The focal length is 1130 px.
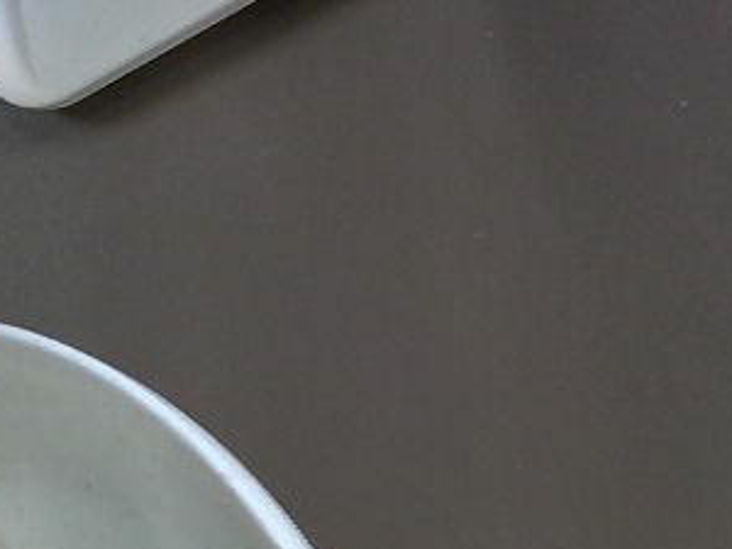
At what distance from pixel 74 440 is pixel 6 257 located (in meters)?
0.239

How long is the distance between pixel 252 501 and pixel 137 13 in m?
0.253

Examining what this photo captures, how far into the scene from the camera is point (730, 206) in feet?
0.925

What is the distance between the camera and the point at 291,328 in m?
0.337

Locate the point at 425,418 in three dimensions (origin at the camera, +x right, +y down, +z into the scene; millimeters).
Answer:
(17, 40, 313)

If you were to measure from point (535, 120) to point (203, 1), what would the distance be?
0.118 meters

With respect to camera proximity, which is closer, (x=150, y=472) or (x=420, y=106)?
(x=150, y=472)

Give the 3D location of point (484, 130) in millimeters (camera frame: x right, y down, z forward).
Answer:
(32, -39, 315)

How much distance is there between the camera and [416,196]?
323 mm

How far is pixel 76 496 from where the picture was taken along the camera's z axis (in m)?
0.173

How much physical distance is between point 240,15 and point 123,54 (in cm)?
4.2

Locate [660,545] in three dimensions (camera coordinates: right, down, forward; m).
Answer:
(0.074, 0.068, 0.279)

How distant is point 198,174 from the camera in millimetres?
360

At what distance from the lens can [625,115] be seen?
11.71 inches

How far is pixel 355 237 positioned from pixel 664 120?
3.63 inches

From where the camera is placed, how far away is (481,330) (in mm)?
309

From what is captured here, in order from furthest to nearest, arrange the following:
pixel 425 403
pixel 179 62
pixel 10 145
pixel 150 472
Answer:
pixel 10 145 → pixel 179 62 → pixel 425 403 → pixel 150 472

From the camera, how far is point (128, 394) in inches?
6.44

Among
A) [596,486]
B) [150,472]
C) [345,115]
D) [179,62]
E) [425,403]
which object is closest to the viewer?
[150,472]

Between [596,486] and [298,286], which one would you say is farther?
[298,286]

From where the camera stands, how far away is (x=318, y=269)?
33.5 cm

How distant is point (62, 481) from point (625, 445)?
160 millimetres

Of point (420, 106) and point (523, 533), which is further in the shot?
point (420, 106)
